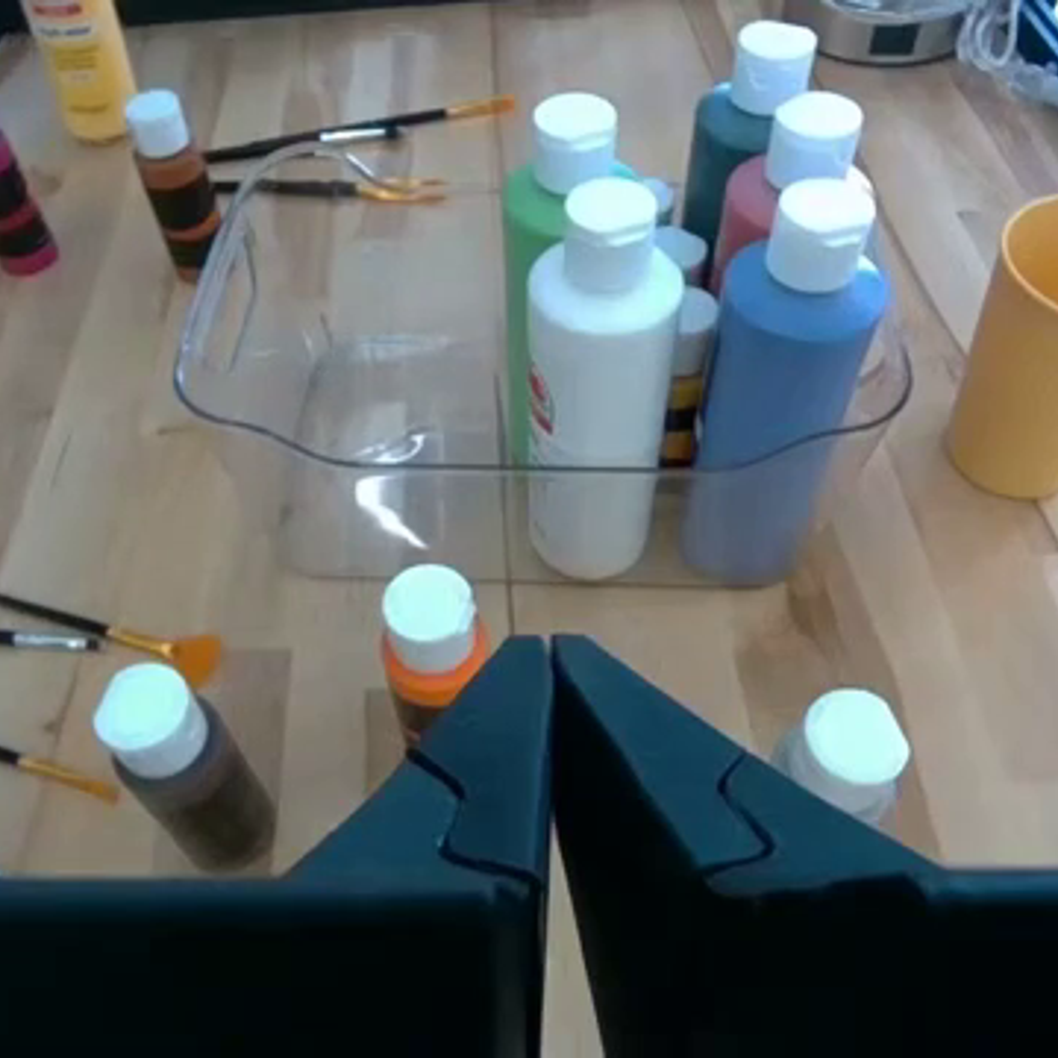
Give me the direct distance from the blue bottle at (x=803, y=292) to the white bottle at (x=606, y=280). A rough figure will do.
Roughly 58 millimeters.
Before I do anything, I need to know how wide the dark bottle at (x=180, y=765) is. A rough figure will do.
Roughly 31 millimeters.
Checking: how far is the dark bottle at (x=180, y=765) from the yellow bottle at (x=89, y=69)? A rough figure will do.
Roughly 498 millimeters.
